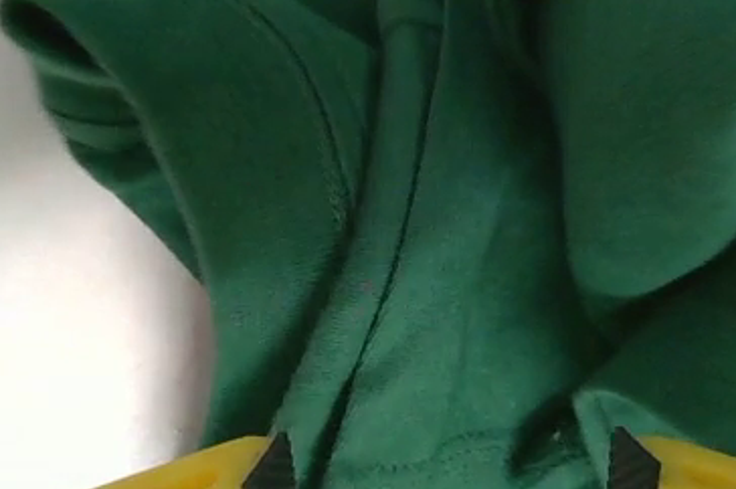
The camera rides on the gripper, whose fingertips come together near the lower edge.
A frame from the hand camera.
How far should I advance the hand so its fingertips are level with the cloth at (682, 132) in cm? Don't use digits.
two centimetres
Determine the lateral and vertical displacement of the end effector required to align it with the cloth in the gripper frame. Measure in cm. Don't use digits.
three centimetres right, then four centimetres up
